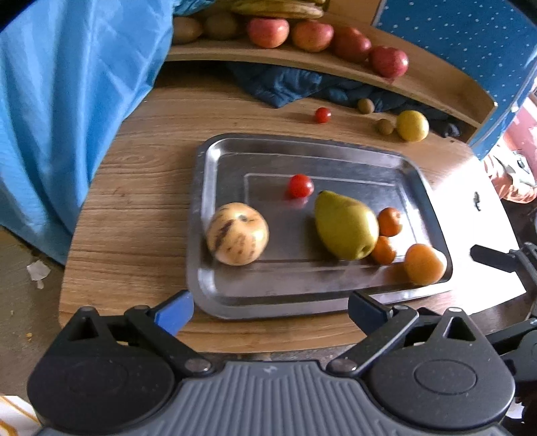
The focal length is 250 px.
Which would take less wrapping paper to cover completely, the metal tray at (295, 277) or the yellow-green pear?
the yellow-green pear
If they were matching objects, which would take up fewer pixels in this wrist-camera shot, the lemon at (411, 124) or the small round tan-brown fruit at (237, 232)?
the lemon
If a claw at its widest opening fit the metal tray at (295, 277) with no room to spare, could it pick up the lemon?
yes
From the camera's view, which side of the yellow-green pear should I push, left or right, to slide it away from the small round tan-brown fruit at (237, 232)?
left
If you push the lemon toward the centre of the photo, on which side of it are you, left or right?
right
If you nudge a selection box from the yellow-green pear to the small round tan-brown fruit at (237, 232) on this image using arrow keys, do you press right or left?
left
